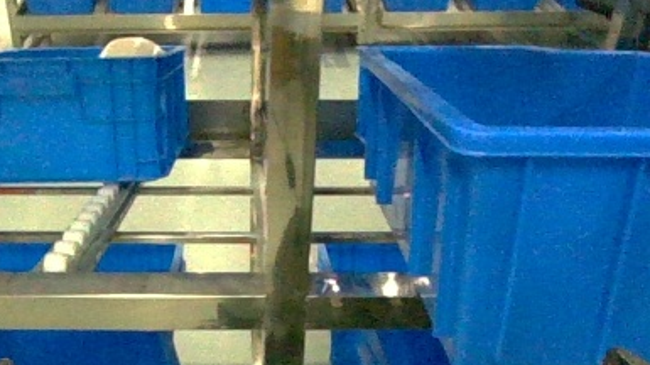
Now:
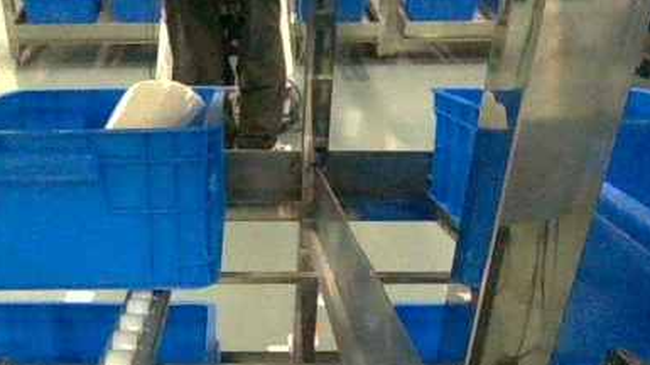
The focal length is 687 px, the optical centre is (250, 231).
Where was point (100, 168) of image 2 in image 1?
[76, 86]
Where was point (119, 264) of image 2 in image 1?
[91, 160]
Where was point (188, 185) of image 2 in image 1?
[142, 99]
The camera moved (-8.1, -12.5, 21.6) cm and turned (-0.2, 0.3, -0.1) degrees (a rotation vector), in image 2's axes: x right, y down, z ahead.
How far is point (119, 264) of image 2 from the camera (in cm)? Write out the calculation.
In image 1: (91, 160)
Lens distortion: small
With the camera's turn undone = (91, 160) rotated by (0.2, -0.3, 0.1) degrees = (87, 157)
Shift in y = 157 - 264 = -107 px
Pixels from centre = 157 - 231 = -74 px
Depth = (focal length × move down - pixels from centre × move ahead) / shift = (687 × (-12.5) - (-74) × 21.6) / (-107) = (-8587.5 - (-1598.4)) / (-107) = -6989.1 / (-107) = 65.3 cm
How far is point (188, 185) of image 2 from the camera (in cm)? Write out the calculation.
In image 1: (142, 99)
Lens distortion: small
With the camera's turn undone = (142, 99) rotated by (0.2, -0.3, 0.1) degrees = (138, 96)
Shift in y = 96 - 185 = -89 px
Pixels from centre = 96 - 231 = -135 px
Depth = (focal length × move down - pixels from centre × move ahead) / shift = (687 × (-12.5) - (-135) × 21.6) / (-89) = (-8587.5 - (-2916)) / (-89) = -5671.5 / (-89) = 63.7 cm
